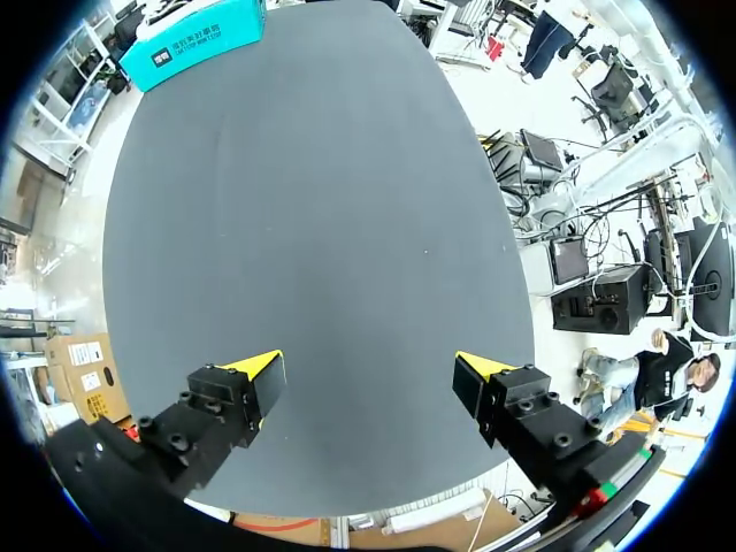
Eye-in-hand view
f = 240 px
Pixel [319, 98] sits 30.3 cm from the camera.
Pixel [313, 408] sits 25.6 cm from the camera.
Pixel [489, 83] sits 131.7 cm from the camera.
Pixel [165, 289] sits 24.9 cm from the camera.
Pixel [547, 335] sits 116.0 cm from the camera.
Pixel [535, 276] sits 91.7 cm from the camera.
